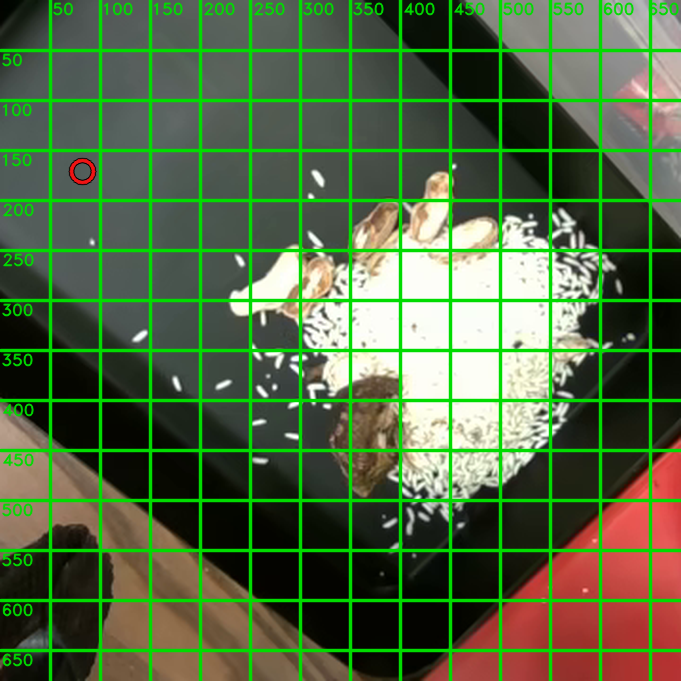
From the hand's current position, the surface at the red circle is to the left.
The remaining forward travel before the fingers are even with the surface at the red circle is 15.0 centimetres.
